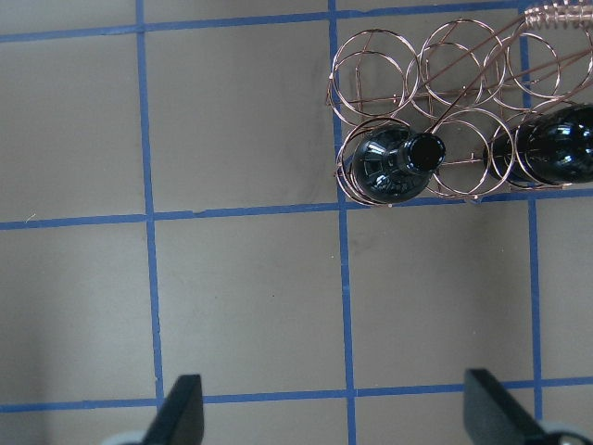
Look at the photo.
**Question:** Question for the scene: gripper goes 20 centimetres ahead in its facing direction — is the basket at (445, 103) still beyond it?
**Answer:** yes

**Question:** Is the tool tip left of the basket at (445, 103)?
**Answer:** yes

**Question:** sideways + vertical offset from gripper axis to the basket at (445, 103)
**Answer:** right 16.1 centimetres and up 16.7 centimetres

